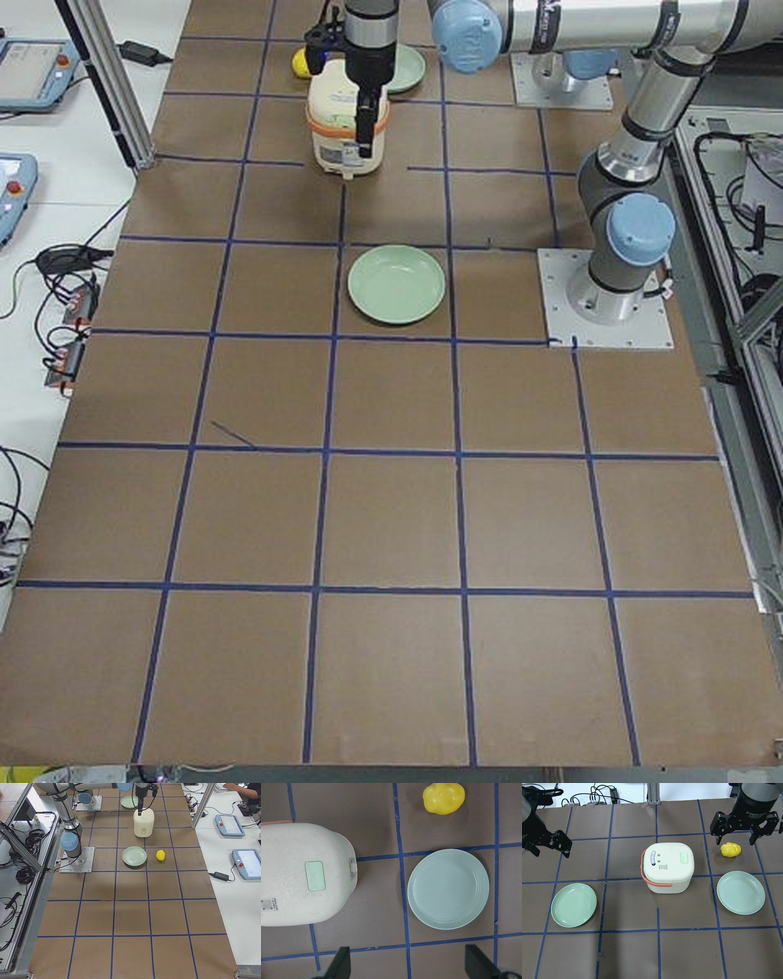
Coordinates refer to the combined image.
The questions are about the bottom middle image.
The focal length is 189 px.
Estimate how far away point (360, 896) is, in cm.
48.3
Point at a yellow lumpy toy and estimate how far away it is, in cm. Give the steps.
Location: (443, 797)
Edges: (423, 799), (464, 799)
Size in pixels = 464 - 423 = 41 px
Real size ~ 9.1 cm
Distance = focal length * real size / size in pixels = 189 * 9.1 / 41 = 41.9 cm
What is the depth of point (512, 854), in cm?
47.3
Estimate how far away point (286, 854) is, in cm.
27.9
